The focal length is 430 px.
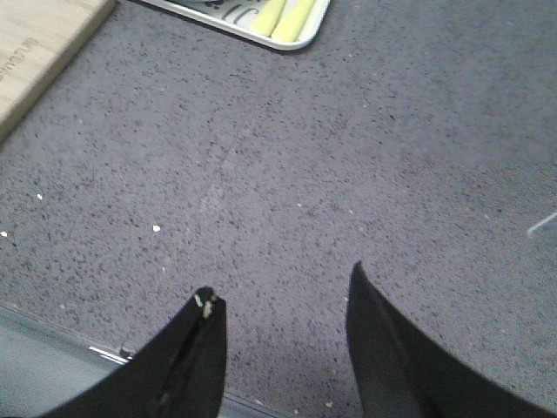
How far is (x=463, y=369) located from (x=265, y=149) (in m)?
0.306

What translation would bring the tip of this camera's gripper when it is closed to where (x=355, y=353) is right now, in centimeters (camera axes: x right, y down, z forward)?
(1.7, 0.6, -1.0)

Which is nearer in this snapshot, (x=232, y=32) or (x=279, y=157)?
(x=279, y=157)

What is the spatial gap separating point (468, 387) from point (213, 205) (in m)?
0.282

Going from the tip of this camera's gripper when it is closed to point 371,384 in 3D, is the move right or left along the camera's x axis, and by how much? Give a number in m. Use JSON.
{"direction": "right", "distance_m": 0.018}

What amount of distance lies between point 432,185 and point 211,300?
318mm

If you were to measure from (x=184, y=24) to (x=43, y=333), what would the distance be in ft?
0.961

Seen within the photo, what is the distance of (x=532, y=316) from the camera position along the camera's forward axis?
0.337 m

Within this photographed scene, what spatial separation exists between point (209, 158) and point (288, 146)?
0.069m

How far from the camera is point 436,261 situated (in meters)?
0.346

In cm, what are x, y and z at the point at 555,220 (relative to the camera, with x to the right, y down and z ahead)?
(24.7, 1.9, 38.2)

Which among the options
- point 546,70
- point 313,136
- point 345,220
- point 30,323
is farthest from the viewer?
point 546,70

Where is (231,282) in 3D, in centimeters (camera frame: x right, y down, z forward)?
(-3.2, 6.1, 31.2)

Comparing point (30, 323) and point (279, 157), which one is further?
point (279, 157)

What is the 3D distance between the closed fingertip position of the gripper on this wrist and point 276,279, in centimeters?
20.4

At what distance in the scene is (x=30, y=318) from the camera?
0.283 m

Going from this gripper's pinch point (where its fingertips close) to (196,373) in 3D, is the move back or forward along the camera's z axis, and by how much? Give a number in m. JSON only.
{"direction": "back", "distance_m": 0.031}

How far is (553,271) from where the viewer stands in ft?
1.175

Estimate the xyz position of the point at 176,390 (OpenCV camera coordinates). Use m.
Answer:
(-0.016, 0.032, 0.071)

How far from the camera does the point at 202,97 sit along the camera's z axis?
0.380 meters

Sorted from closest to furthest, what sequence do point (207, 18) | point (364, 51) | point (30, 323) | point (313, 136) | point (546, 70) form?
point (30, 323), point (313, 136), point (207, 18), point (364, 51), point (546, 70)

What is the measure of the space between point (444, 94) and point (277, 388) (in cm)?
32.0

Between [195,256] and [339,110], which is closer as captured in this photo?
[195,256]

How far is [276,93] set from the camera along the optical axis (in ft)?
1.298

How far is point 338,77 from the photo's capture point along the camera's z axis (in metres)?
0.419

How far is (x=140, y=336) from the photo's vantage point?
287mm

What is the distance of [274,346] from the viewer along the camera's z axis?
0.297 metres
